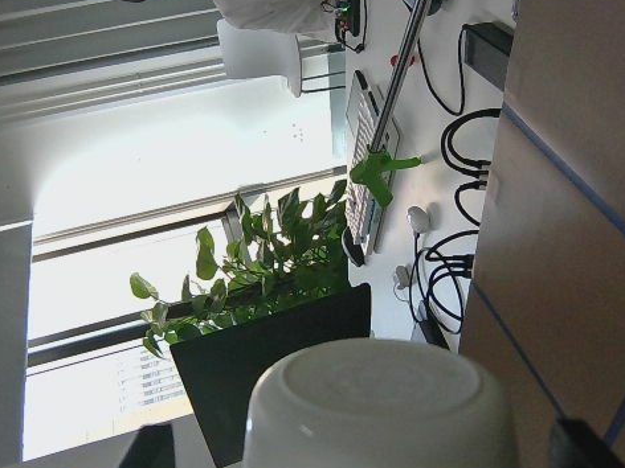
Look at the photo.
Could you tell me how far apart the surface at (x=268, y=324) and the surface at (x=506, y=317) really are?
0.385 m
Tell me the distance from the viewpoint to the surface at (x=587, y=25).
0.427 m
What distance is the surface at (x=599, y=275) from the camera at?
0.489 m
